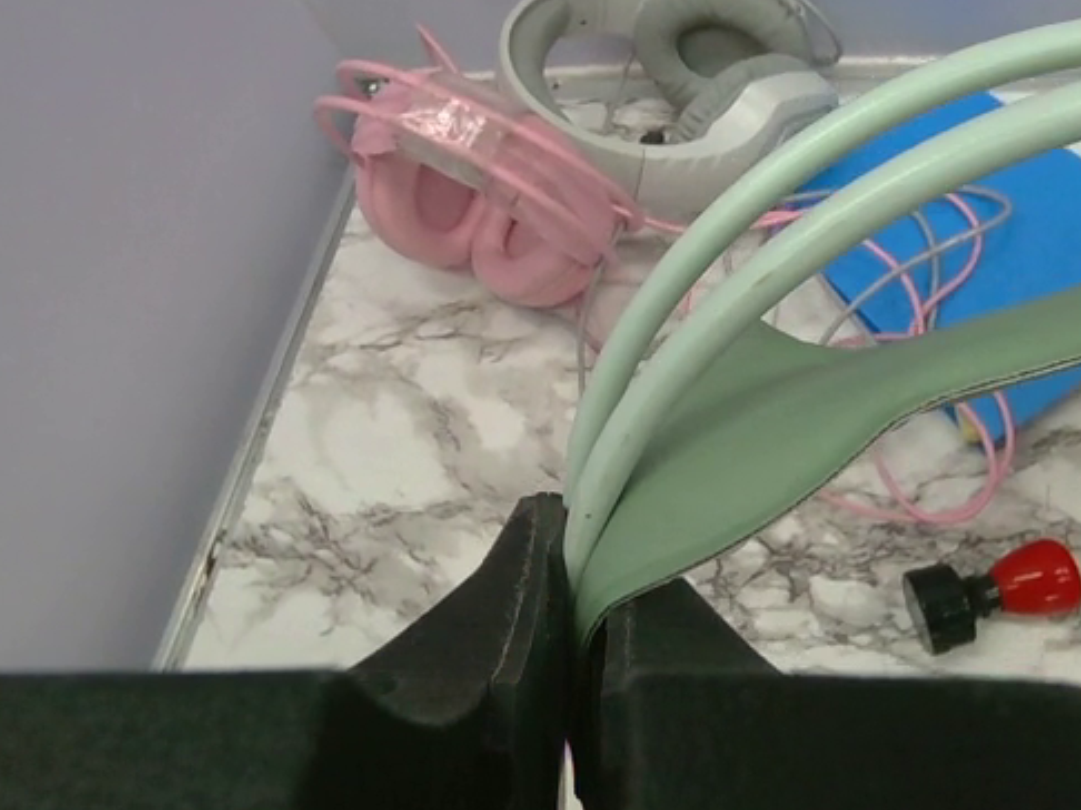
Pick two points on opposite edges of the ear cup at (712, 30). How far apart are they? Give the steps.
Real span ~ 10.0 cm
Edges: (637, 59), (783, 4)
Span in the image = sqrt((783 - 637)**2 + (59 - 4)**2) = 156 px
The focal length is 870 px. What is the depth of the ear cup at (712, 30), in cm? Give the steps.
Distance from the camera = focal length * real span / span in the image = 870 * 10.0 / 156 = 55.8 cm
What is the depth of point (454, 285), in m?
0.595
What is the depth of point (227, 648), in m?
0.523
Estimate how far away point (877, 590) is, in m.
0.447
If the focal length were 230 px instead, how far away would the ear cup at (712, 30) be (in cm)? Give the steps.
Distance from the camera = focal length * real span / span in the image = 230 * 10.0 / 156 = 14.7 cm
